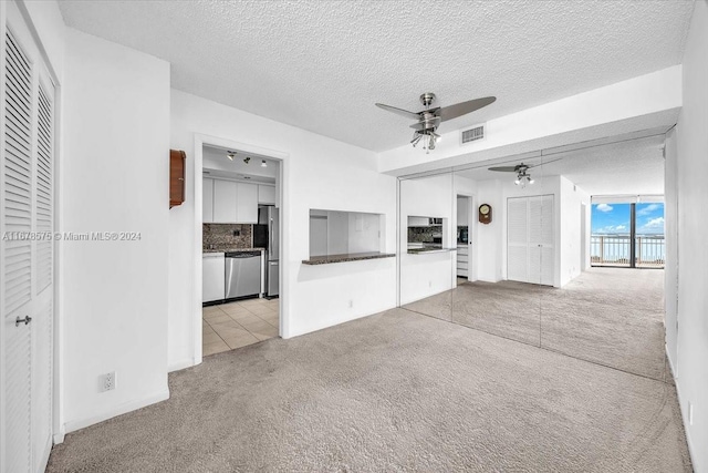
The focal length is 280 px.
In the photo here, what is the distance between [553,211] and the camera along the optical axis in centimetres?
326

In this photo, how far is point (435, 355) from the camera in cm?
302

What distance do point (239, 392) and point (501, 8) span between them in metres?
3.27

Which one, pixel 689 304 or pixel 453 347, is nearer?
pixel 689 304

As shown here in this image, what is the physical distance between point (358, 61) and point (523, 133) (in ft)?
6.44

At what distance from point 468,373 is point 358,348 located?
117 centimetres

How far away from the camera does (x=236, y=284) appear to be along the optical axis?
514 centimetres

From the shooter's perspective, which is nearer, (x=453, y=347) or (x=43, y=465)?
(x=43, y=465)

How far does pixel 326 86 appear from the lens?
8.47 ft

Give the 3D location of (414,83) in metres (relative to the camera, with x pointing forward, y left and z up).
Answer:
(2.50, -0.54, 1.37)

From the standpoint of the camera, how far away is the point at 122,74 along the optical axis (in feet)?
6.68

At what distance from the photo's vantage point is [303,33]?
6.18 ft

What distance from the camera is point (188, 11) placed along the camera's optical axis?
5.63 ft

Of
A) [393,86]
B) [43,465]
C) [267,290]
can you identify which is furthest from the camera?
[267,290]

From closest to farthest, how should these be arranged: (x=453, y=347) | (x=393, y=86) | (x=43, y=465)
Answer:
(x=43, y=465) → (x=393, y=86) → (x=453, y=347)

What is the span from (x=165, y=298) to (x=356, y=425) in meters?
1.74

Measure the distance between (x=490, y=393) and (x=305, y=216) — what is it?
8.88 feet

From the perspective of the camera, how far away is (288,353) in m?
3.03

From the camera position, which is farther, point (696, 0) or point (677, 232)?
point (677, 232)

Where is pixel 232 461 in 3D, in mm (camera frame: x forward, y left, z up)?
(1606, 700, -1297)

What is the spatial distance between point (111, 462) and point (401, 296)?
3.99m

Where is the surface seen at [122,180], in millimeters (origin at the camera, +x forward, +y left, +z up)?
(2010, 1675, 408)

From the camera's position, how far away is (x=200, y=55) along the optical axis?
7.07 feet
